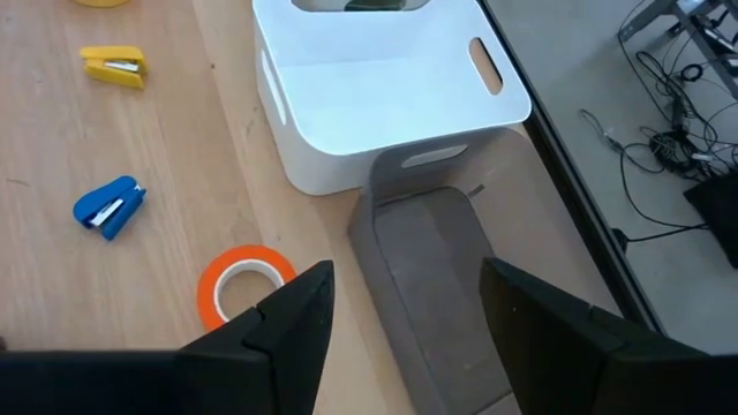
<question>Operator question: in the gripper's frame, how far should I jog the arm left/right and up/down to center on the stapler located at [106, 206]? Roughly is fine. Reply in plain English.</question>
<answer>It's 174mm left and 23mm down in the gripper's frame.</answer>
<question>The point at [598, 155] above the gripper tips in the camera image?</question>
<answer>Yes.</answer>
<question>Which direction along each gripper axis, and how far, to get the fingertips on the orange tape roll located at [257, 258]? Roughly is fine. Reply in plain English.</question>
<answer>It's 83mm left, 58mm down and 118mm forward.</answer>
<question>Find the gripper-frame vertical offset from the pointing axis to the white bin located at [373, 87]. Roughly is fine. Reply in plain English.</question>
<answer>Nudge it 41mm up.</answer>
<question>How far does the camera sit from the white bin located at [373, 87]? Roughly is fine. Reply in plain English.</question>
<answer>About 352mm.</answer>
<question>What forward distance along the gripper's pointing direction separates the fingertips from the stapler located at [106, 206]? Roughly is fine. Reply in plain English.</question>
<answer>119mm from the fingertips.</answer>
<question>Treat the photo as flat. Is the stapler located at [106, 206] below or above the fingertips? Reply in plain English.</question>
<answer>The stapler located at [106, 206] appears above the fingertips in the photo.</answer>
